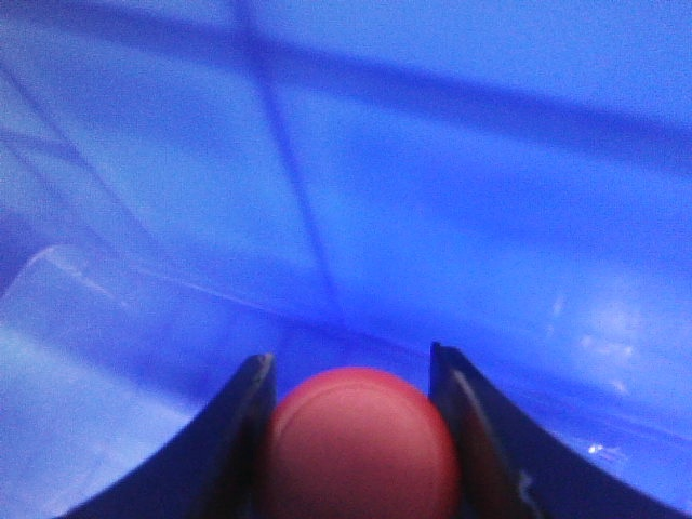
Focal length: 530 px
how far the surface at (128, 244) from the surface at (106, 452)
1: 7.1 centimetres 2: 12.7 centimetres
Answer: 1
Quick sanity check: the surface at (106, 452) more than 40 centimetres out from the camera?
1: Yes 2: No
Answer: 2
Could you estimate how far the surface at (349, 408) is from the camera?
1: 17.7 centimetres 2: 8.8 centimetres
Answer: 2
How much distance separates the camera from the surface at (189, 260)?
1: 18.6 centimetres 2: 32.6 centimetres
Answer: 1
Camera distance of the surface at (128, 244)?
1: 19.5 centimetres 2: 9.3 centimetres 3: 13.5 centimetres
Answer: 1
What depth would a depth sensor at the camera report for the surface at (56, 388)?
1: 10.5 centimetres 2: 19.0 centimetres
Answer: 2
What's the distance to the surface at (29, 387) from the camera position?
1: 19.0 centimetres 2: 9.1 centimetres 3: 39.7 centimetres 4: 4.4 centimetres
Answer: 1
distance from the surface at (189, 260) to the surface at (56, 388)?
1: 13.1 centimetres 2: 6.6 centimetres
Answer: 2
